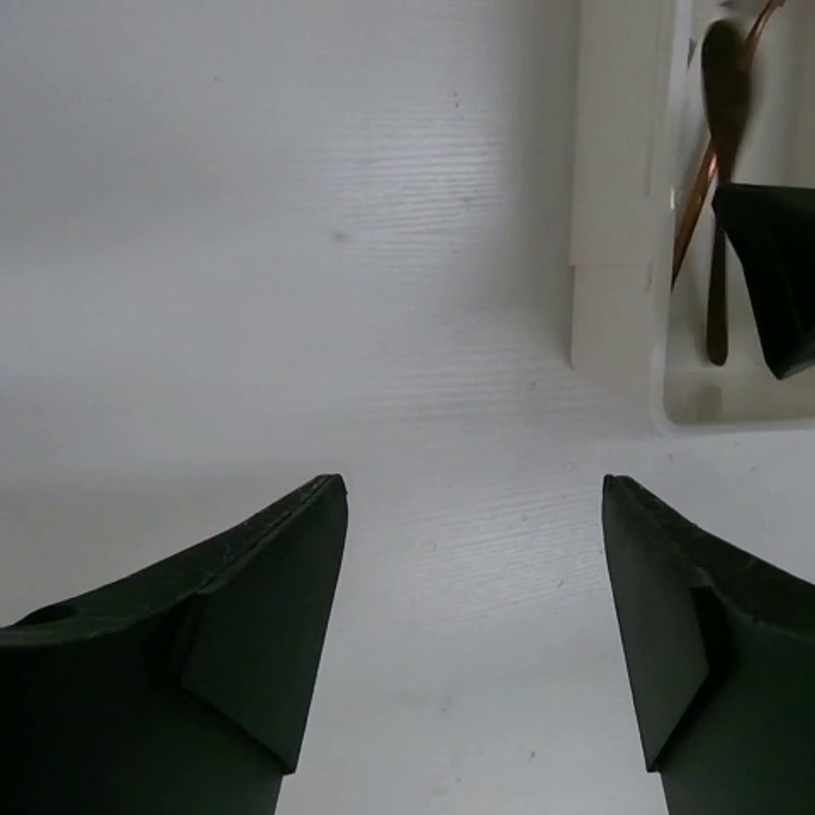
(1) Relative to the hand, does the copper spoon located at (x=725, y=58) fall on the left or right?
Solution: Right.
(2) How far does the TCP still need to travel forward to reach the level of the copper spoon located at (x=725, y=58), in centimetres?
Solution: Roughly 26.3 cm.
